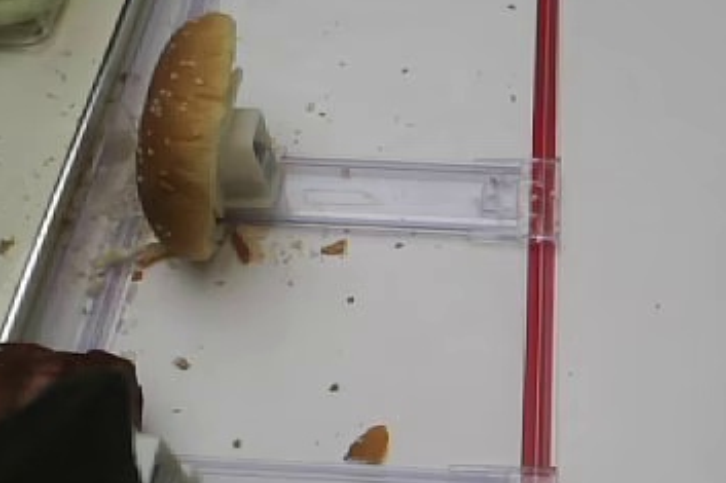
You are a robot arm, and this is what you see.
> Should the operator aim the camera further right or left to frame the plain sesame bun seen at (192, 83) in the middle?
left
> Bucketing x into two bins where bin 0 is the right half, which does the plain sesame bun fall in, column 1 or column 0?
column 1
